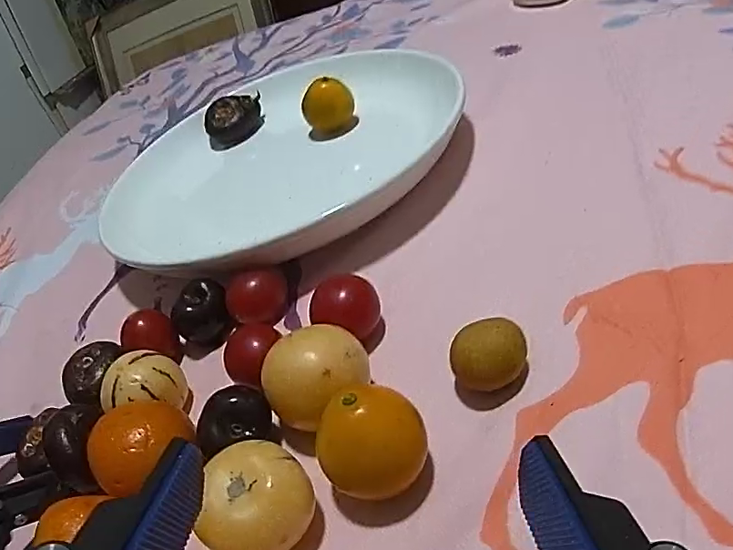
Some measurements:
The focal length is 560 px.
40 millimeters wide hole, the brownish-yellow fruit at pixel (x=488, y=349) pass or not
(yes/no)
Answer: yes
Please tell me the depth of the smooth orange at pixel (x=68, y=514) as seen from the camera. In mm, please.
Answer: 166 millimeters
